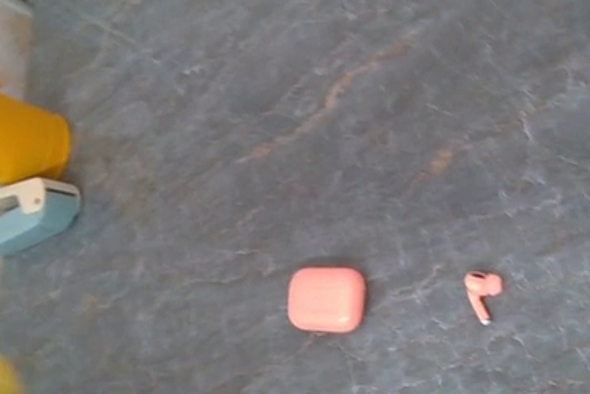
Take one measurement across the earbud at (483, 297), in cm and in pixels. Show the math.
Real span: about 3.1 cm
Edges: (483, 273), (483, 324)
Span in the image = 324 - 273 = 51 px
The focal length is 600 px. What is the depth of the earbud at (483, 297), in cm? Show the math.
Distance = focal length * real span / span in the image = 600 * 3.1 / 51 = 36.5 cm
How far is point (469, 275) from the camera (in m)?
0.37
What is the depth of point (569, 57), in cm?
37.0
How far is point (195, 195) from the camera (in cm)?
52.6
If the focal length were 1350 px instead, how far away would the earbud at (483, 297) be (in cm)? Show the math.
Distance = focal length * real span / span in the image = 1350 * 3.1 / 51 = 82.1 cm
